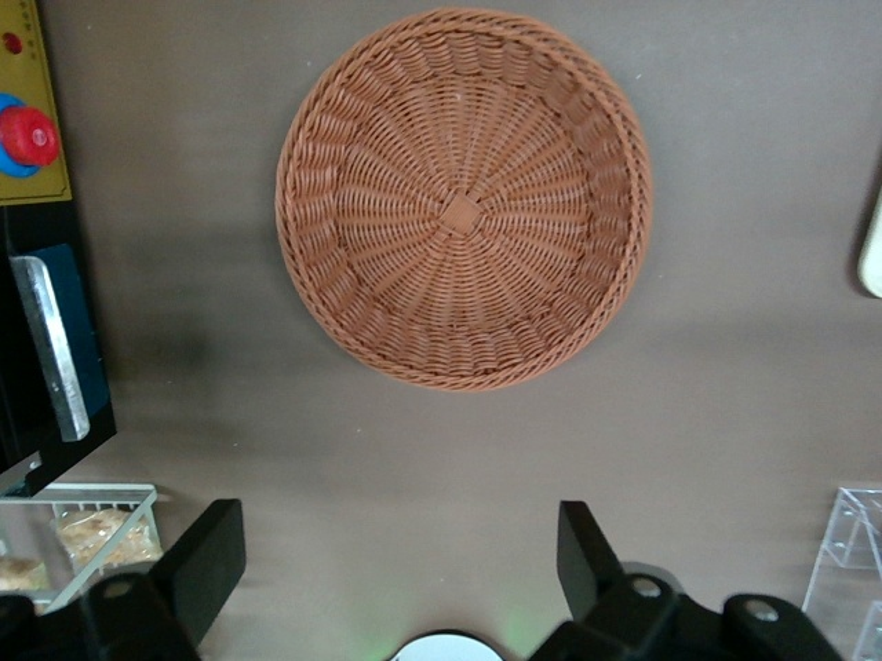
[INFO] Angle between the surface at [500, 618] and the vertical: 90°
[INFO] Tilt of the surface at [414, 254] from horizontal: 2°
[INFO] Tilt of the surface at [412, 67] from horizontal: 55°
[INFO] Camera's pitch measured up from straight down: 20°
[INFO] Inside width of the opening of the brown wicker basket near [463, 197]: 274 mm
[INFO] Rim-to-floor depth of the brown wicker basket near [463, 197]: 45 mm
